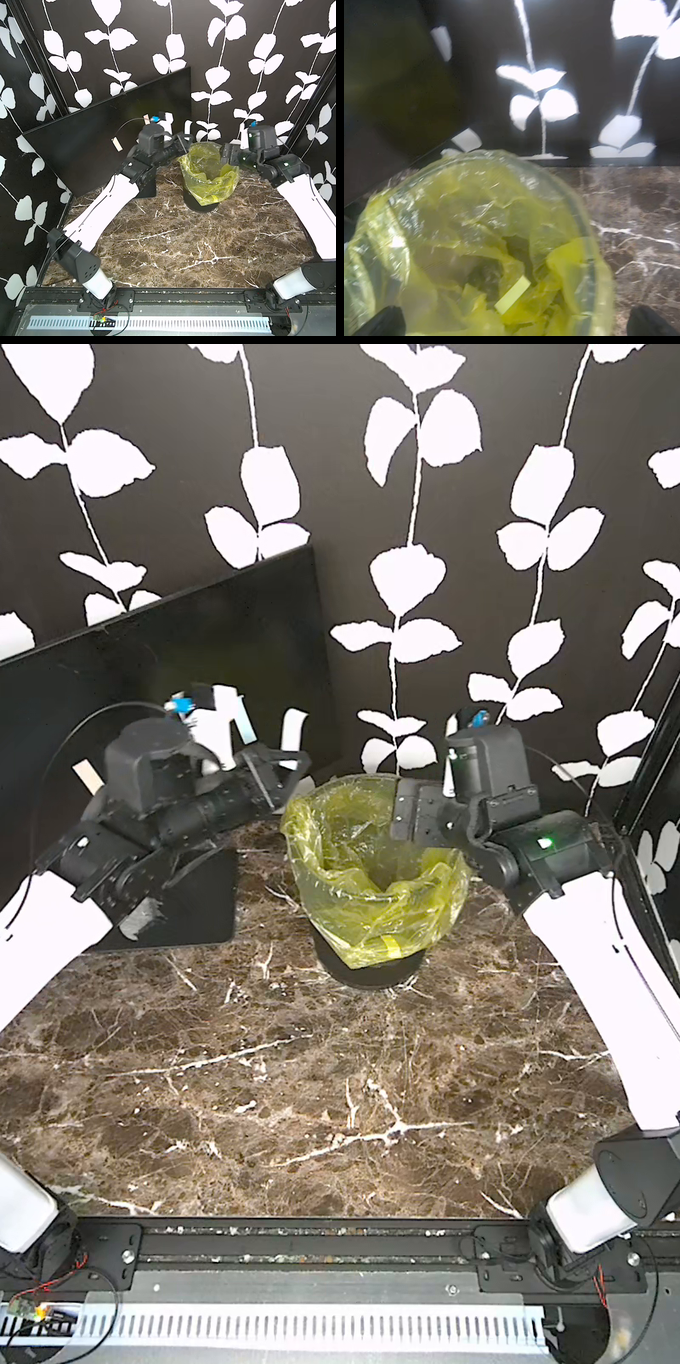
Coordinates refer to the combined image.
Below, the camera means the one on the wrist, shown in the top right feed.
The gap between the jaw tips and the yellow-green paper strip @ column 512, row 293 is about 12.7 in.
